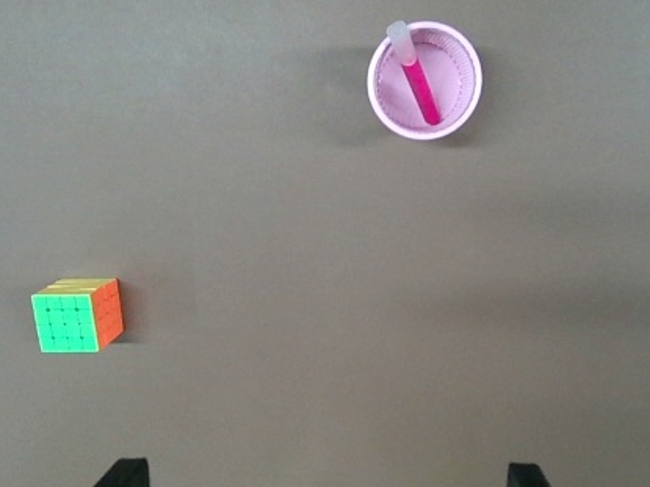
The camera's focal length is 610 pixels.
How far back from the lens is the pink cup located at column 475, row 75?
It's 47.7 cm away.
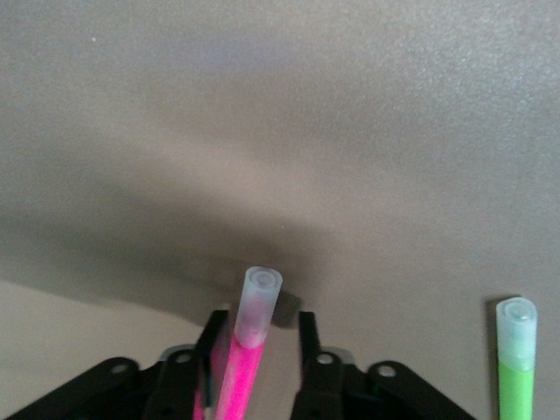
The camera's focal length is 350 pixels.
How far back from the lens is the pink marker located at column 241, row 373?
It's 16.8 cm away.
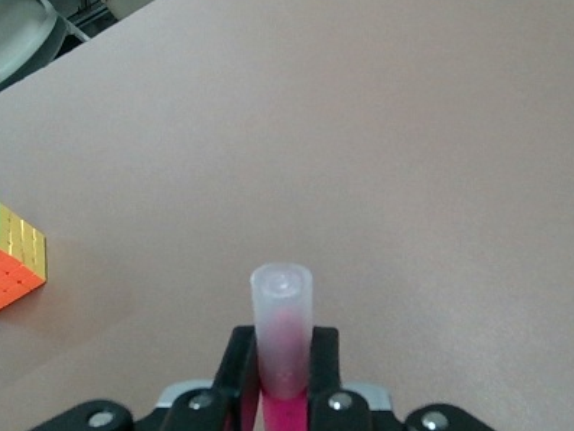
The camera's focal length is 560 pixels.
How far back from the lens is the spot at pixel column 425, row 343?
It's 33.5 cm away.
